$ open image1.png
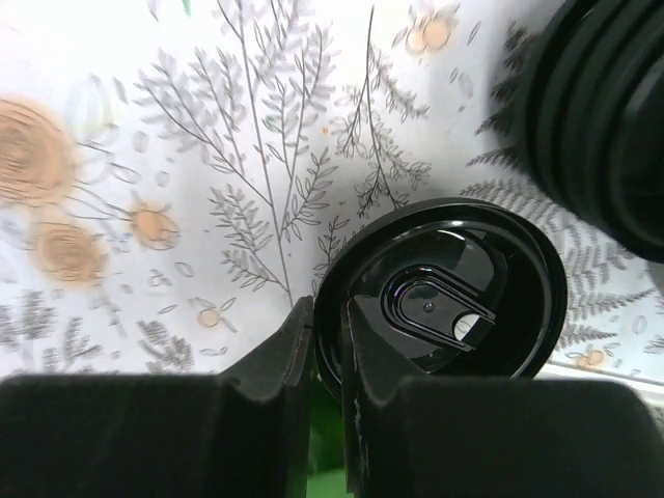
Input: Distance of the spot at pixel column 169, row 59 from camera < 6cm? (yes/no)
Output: No.
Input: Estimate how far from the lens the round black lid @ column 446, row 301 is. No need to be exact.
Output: 16cm.
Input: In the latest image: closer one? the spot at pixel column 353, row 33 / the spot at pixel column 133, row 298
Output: The spot at pixel column 353, row 33.
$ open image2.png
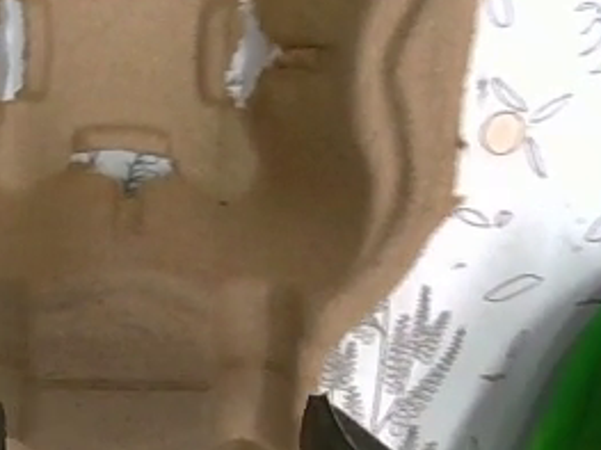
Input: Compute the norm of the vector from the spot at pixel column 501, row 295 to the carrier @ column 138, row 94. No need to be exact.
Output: 9cm.
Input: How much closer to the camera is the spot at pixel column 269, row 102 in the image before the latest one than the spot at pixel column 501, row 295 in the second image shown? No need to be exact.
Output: 6cm.
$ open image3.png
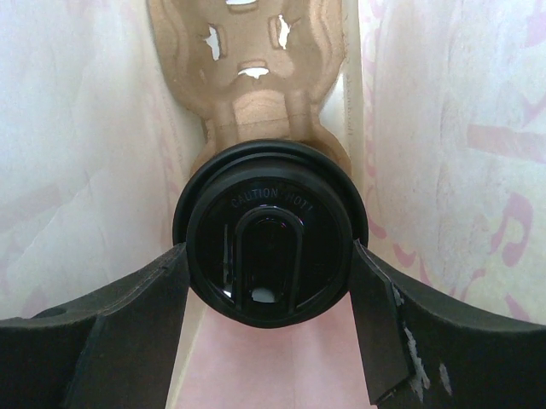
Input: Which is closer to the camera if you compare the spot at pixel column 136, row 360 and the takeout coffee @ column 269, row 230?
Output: The spot at pixel column 136, row 360.
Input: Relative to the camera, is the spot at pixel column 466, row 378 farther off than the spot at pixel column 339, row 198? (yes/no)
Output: No.
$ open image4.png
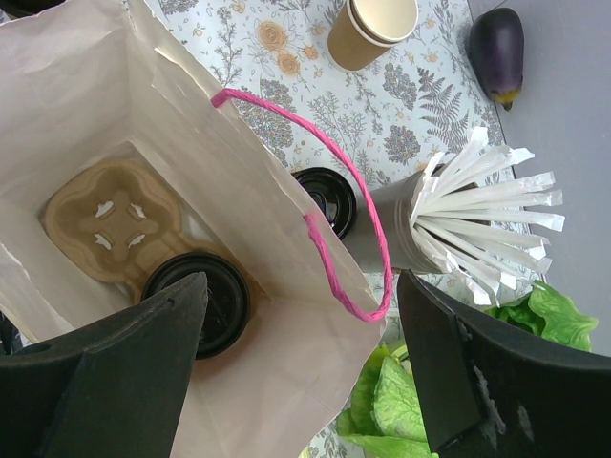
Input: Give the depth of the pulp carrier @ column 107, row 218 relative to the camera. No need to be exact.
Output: 39cm.
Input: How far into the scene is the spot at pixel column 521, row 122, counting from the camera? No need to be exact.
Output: 61cm.
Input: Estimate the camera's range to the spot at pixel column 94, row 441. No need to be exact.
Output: 7cm.
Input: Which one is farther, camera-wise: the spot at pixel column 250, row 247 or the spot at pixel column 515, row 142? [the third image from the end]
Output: The spot at pixel column 515, row 142.
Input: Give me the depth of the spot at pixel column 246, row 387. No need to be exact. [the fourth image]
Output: 25cm.
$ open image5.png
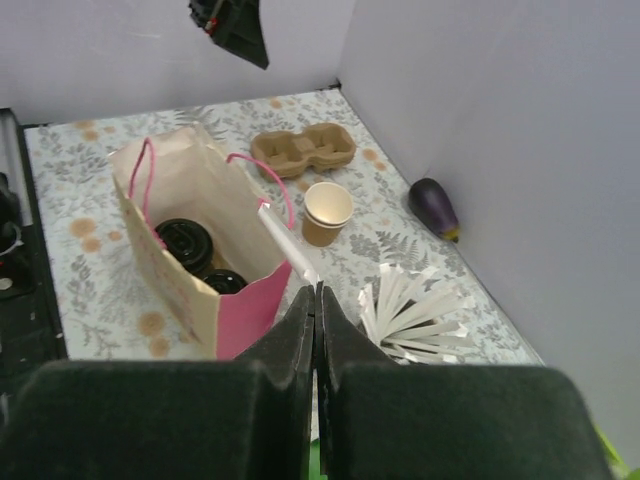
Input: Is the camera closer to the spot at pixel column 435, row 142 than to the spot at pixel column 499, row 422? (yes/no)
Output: No.
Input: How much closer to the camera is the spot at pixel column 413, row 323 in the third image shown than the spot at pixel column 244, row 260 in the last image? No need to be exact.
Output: 50cm.
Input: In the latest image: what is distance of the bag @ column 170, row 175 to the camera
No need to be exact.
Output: 51cm.
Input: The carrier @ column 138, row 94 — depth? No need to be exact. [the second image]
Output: 18cm.
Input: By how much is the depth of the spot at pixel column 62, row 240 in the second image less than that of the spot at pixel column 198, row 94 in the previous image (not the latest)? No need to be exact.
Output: 3cm.
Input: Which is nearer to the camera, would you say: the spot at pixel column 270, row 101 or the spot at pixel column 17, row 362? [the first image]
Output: The spot at pixel column 270, row 101.
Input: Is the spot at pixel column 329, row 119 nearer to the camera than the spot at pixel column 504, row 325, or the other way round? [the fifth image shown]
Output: The spot at pixel column 504, row 325.
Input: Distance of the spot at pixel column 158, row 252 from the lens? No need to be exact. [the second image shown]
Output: 16cm.
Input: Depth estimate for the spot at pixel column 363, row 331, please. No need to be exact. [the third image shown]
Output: 12cm.
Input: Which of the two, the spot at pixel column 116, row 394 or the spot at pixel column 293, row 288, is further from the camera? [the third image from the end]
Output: The spot at pixel column 293, row 288.
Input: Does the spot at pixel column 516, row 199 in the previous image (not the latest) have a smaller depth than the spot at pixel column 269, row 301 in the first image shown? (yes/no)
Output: No.
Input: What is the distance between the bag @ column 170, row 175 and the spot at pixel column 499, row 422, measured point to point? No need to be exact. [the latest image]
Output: 53cm.
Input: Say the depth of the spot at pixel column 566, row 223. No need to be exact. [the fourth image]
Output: 59cm.
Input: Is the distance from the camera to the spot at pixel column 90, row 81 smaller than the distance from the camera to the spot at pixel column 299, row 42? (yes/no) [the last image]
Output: Yes.
